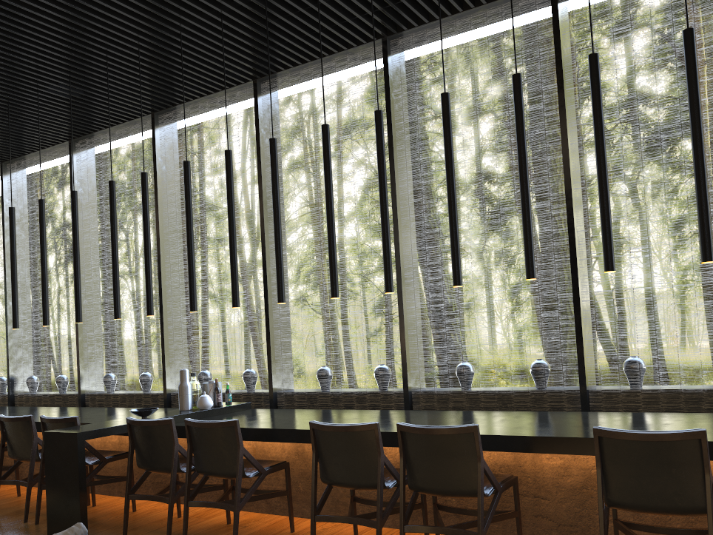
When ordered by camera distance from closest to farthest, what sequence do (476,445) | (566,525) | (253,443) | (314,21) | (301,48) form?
(476,445) → (566,525) → (253,443) → (314,21) → (301,48)

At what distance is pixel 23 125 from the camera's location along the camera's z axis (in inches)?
302

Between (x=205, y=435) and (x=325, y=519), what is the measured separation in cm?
100

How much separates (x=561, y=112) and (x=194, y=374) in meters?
3.69

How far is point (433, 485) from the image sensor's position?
3.38 metres

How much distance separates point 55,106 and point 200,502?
4903 mm

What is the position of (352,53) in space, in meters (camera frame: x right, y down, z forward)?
(-0.04, -1.99, 6.23)

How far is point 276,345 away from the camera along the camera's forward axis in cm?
653

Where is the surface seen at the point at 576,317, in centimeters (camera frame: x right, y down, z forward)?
(166, 38, 493)

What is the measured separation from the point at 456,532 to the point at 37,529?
3.34m

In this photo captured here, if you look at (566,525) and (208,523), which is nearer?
(566,525)

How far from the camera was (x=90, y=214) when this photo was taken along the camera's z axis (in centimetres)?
810

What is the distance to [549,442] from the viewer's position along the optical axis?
346cm

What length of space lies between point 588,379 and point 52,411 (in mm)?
5314

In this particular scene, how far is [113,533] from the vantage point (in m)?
4.56

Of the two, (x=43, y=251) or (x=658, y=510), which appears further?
(x=43, y=251)

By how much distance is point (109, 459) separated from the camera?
16.5 feet

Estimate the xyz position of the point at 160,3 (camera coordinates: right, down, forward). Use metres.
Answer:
(-1.51, -2.03, 5.18)

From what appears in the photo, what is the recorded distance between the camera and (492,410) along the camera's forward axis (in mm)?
5291

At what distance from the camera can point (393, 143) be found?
5856 millimetres

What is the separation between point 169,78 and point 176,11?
134 centimetres

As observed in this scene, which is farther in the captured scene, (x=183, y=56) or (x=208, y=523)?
(x=183, y=56)

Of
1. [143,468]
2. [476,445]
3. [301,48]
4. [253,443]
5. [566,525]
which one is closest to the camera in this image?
[476,445]
